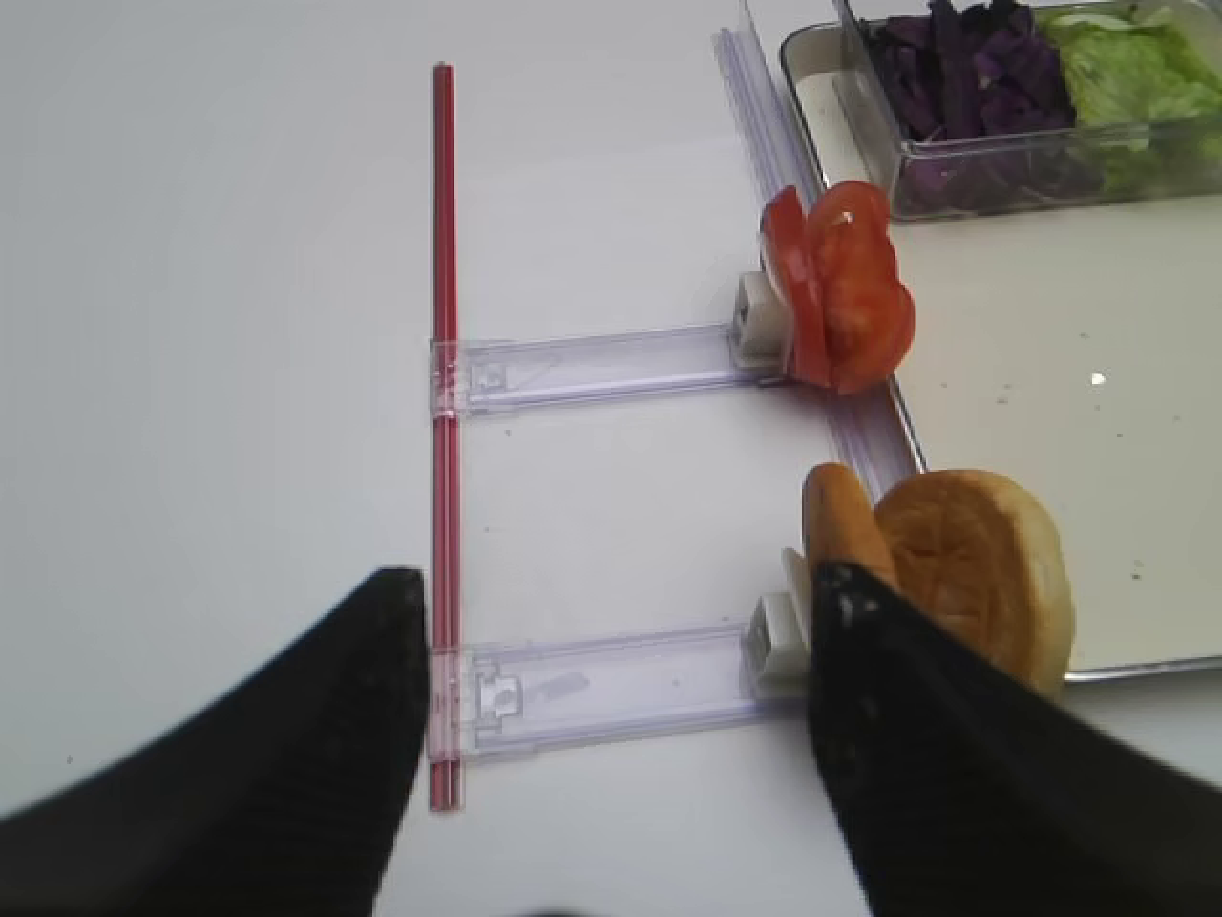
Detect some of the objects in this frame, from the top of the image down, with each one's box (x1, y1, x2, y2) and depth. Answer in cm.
1. clear plastic container: [834, 0, 1222, 220], 44.1 cm
2. purple cabbage: [863, 0, 1098, 212], 47.9 cm
3. green lettuce: [1041, 8, 1222, 191], 47.0 cm
4. white tray: [781, 27, 1222, 678], 41.1 cm
5. red tomato: [762, 187, 831, 388], 38.1 cm
6. white plastic block: [731, 271, 790, 371], 38.7 cm

